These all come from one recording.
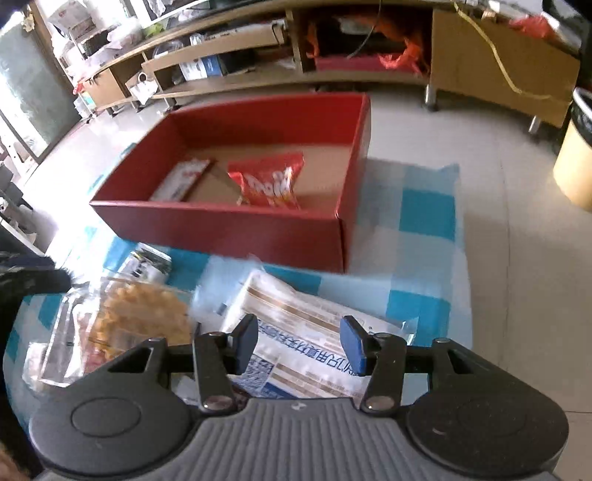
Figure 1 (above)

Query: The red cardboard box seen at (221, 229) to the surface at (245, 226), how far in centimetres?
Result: 2.5 centimeters
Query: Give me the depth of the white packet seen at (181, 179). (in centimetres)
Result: 32.2 centimeters
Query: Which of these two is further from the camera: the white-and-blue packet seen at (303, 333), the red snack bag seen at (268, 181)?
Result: the red snack bag
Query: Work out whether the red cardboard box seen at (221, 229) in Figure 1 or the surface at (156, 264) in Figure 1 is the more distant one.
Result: the surface at (156, 264) in Figure 1
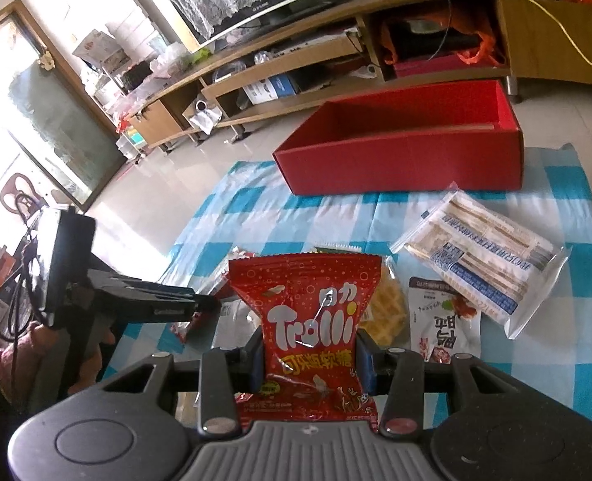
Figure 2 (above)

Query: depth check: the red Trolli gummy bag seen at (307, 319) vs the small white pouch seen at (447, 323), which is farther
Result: the small white pouch
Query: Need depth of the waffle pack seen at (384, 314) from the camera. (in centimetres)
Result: 22.5 centimeters
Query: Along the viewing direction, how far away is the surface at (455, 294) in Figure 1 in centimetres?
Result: 20.1 centimeters
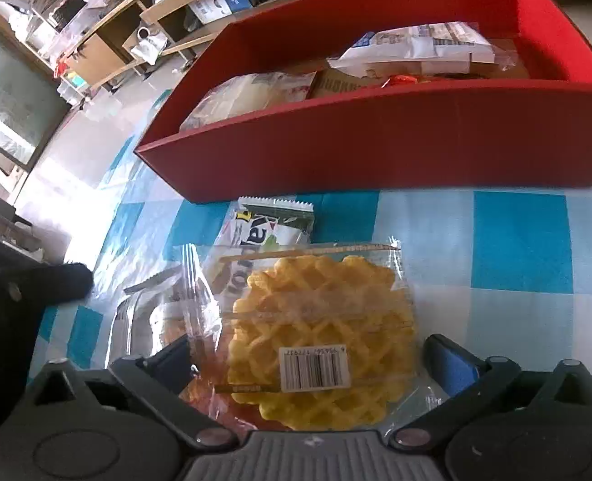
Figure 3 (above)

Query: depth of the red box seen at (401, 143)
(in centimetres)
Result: 15.5 centimeters
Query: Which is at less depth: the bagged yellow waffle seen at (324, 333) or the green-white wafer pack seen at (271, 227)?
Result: the bagged yellow waffle
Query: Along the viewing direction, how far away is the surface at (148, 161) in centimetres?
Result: 21.9 centimeters
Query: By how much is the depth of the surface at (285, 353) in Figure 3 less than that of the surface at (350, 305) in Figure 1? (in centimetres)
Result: 9.6 centimeters
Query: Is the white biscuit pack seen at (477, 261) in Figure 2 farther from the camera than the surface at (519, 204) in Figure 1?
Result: nope
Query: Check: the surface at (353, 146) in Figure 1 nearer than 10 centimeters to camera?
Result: nope
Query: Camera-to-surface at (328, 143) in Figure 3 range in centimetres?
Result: 16.9 centimeters
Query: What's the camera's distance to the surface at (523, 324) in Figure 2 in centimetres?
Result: 17.2 centimeters
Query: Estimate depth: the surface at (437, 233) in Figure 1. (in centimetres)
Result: 22.5 centimeters
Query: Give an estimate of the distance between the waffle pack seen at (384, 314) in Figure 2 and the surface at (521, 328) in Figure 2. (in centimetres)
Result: 10.9 centimeters
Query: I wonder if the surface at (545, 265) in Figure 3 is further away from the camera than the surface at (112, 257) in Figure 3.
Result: nope
